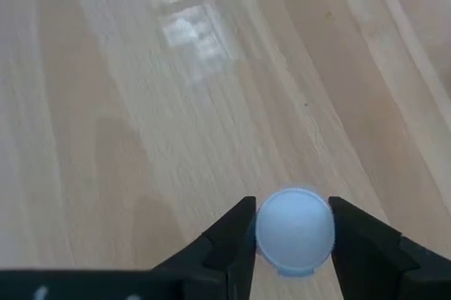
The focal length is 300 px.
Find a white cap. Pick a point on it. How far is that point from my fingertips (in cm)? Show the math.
Where the fingertips would meet: at (293, 215), depth ≈ 10.9 cm
White cap: at (294, 222), depth ≈ 9.6 cm
Forward = object depth − fingertip depth = 9.6 − 10.9 = -1.3 cm
Right of the fingertips ≈ -0.1 cm
Down from the fingertips ≈ 0.0 cm
Straight-line distance = √(forward² + right² + down²) = √((-1.3)² + (-0.1)² + 0.0²) = 1.3 cm
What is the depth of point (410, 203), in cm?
21.8
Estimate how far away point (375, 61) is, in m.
0.23
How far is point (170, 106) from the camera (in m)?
0.16
